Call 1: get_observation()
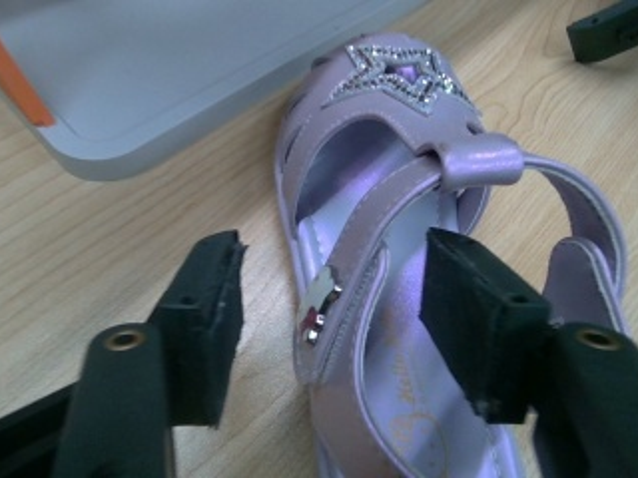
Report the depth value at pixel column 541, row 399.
7 cm

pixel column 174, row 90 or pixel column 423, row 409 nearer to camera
Pixel column 423, row 409

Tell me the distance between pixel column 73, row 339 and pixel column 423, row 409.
10 cm

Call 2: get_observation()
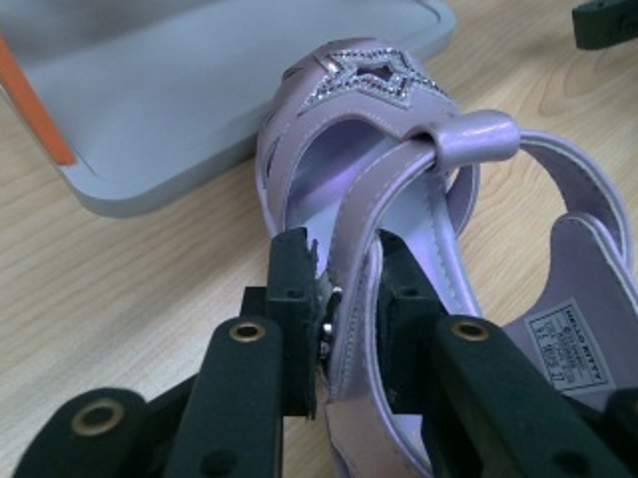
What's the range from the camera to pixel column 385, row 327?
8 cm

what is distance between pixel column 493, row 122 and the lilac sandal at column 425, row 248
6 cm

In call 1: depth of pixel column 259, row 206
16 cm

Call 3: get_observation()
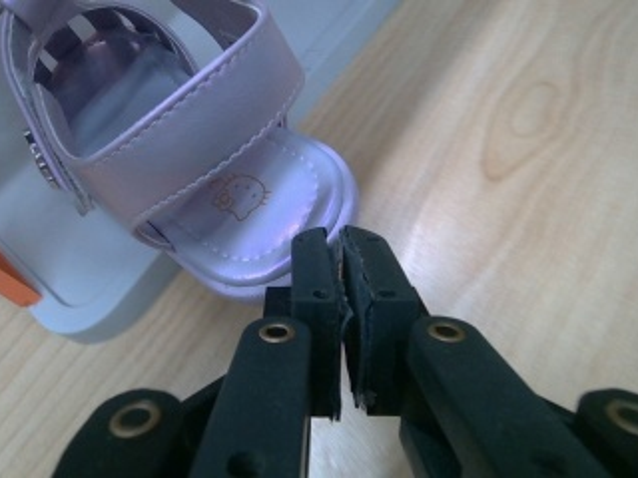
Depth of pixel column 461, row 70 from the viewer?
17 cm

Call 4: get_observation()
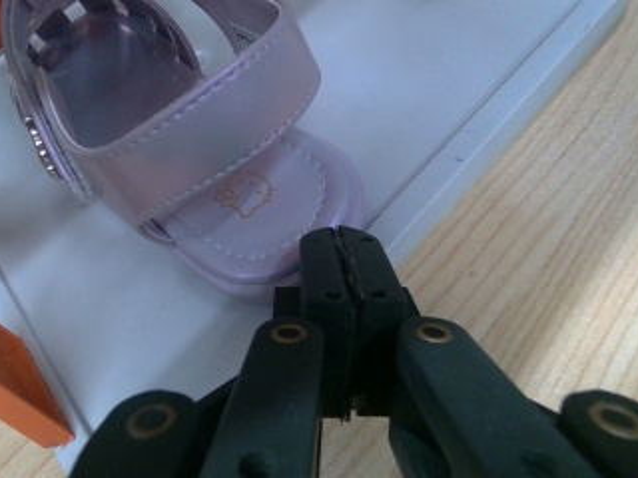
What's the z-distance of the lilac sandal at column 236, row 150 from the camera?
9 cm

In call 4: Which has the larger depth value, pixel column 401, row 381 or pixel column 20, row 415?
Pixel column 20, row 415

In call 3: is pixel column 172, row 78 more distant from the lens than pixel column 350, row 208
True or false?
True

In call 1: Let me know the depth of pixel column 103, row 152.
15 cm

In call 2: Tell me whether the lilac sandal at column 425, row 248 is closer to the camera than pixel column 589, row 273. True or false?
False

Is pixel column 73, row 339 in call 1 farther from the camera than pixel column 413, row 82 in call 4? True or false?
False

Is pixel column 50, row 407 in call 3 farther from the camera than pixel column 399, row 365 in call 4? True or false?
True

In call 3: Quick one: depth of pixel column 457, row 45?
17 cm

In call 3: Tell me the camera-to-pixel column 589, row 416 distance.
5 cm

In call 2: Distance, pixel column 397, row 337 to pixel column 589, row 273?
5 cm

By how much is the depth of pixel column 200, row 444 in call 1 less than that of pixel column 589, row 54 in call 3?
4 cm

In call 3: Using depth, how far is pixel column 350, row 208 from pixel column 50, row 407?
12 cm

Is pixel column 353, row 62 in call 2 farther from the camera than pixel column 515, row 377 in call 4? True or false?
True

